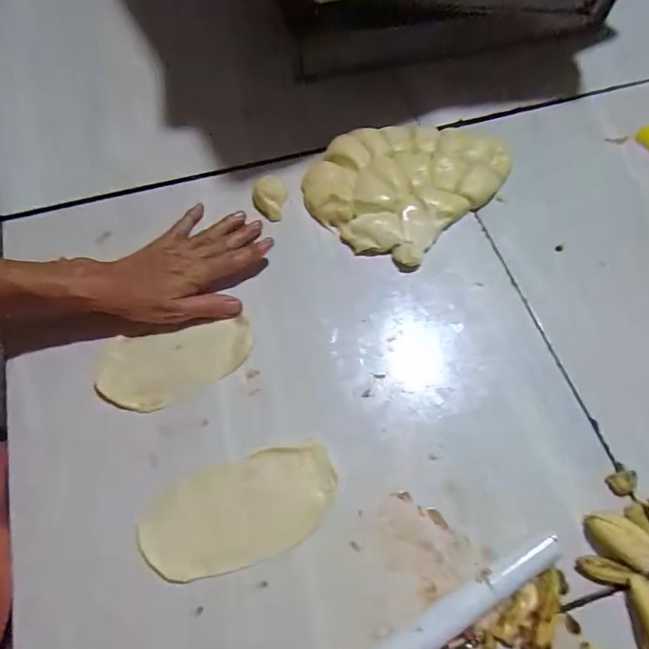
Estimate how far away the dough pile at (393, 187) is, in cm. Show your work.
Edges: (301, 181), (505, 181)
Physical span ~ 23.0 cm
Span in pixels = 505 - 301 = 204 px
Focal length ~ 460 px
Distance from the camera = focal length * physical span / span in pixels = 460 * 23.0 / 204 = 51.9 cm
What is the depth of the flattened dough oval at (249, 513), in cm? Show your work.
Edges: (137, 545), (337, 482)
Physical span ~ 17.3 cm
Span in pixels = sqrt((337 - 137)**2 + (545 - 482)**2) = 210 px
Distance from the camera = focal length * physical span / span in pixels = 460 * 17.3 / 210 = 37.9 cm
